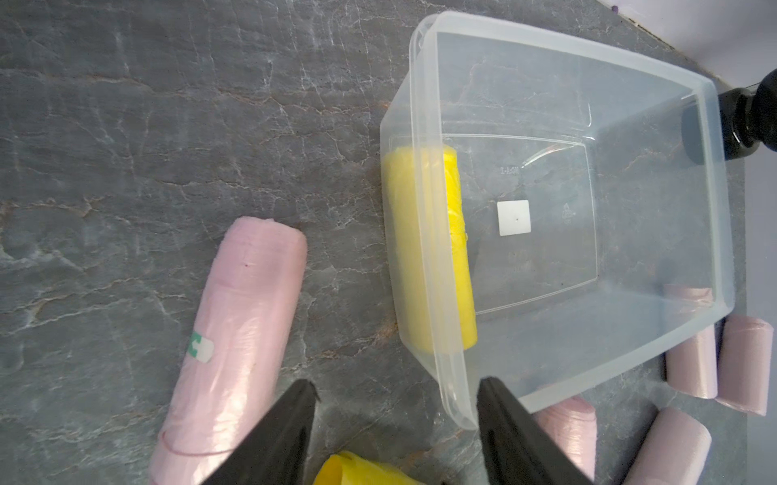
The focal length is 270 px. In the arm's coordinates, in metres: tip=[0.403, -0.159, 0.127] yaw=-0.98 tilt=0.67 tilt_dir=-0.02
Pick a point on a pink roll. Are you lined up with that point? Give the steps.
Pink roll: at (225, 388)
Going straight down, the gripper lands at: (327, 323)
Offset right in the image ≈ -0.058 m
Offset up in the image ≈ -0.014 m
Image right, in the arm's axes = (cos(yaw), sin(yaw)) = (cos(-0.98), sin(-0.98)) = (0.557, -0.830)
Image up, in the arm's axes = (-sin(yaw), cos(yaw)) = (0.830, 0.557)
Move = offset right * image right + offset up * image up = -0.058 * (0.557, -0.830) + (-0.014) * (0.830, 0.557) = (-0.044, 0.040) m
Target = tip + move = (0.403, -0.159) + (-0.044, 0.040) = (0.359, -0.119) m
Length of the move = sqrt((-0.044)^2 + 0.040^2) = 0.059 m
Lined up (within 0.02 m)? 0.059 >= 0.02, so no
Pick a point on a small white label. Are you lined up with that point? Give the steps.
Small white label: at (511, 209)
Going straight down, the gripper lands at: (327, 323)
Offset right in the image ≈ 0.174 m
Offset up in the image ≈ 0.088 m
Image right, in the arm's axes = (cos(yaw), sin(yaw)) = (cos(-0.98), sin(-0.98)) = (0.557, -0.830)
Image up, in the arm's axes = (-sin(yaw), cos(yaw)) = (0.830, 0.557)
Move = offset right * image right + offset up * image up = 0.174 * (0.557, -0.830) + 0.088 * (0.830, 0.557) = (0.170, -0.095) m
Target = tip + move = (0.403, -0.159) + (0.170, -0.095) = (0.573, -0.254) m
Length of the move = sqrt(0.170^2 + (-0.095)^2) = 0.195 m
Lined up (within 0.02 m)? 0.195 >= 0.02, so no
